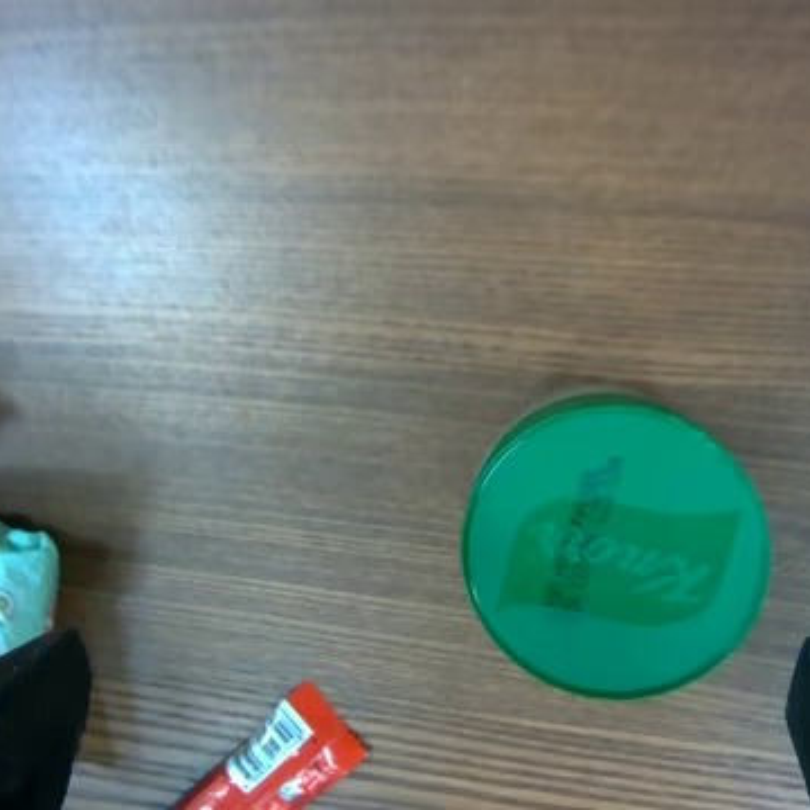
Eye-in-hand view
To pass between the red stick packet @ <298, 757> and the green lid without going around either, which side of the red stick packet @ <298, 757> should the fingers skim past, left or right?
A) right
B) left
A) right
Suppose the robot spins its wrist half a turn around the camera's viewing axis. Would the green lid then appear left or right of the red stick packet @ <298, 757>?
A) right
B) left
B) left
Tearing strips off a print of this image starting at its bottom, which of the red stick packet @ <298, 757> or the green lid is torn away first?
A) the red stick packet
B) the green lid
A) the red stick packet
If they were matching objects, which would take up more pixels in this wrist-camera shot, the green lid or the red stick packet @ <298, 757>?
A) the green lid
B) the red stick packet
A) the green lid
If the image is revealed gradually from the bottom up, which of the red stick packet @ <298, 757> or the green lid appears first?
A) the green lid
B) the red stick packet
B) the red stick packet
